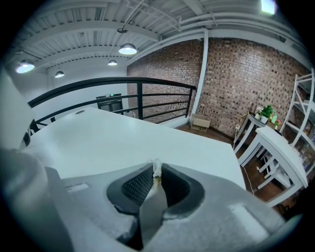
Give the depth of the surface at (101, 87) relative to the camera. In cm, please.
408.2 cm
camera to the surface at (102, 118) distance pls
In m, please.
0.254 m
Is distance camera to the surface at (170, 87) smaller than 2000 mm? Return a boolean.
false
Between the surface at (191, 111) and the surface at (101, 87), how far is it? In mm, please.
5849 mm
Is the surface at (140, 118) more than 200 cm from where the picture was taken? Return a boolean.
false
